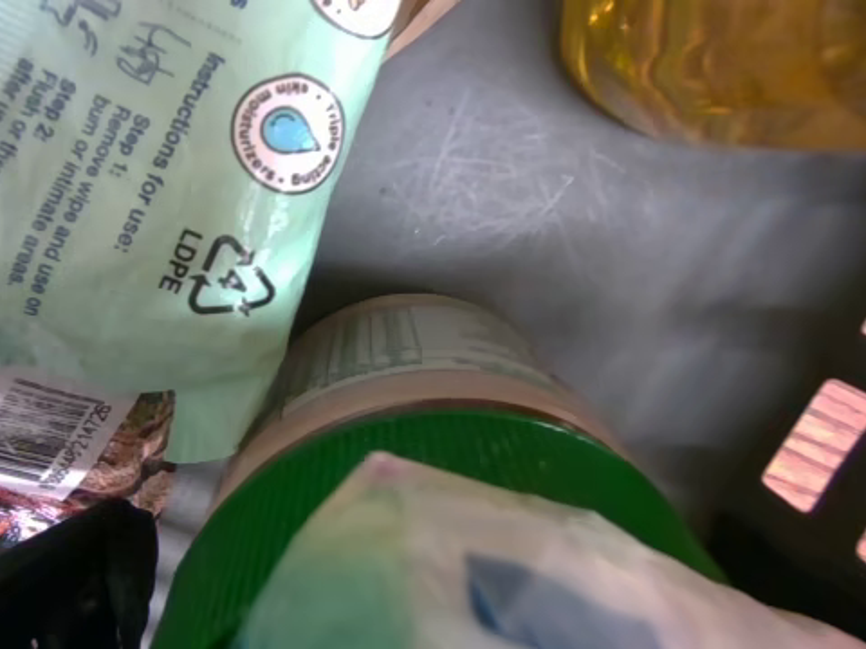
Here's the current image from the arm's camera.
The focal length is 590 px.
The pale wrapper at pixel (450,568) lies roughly 47 mm from the fingertips.
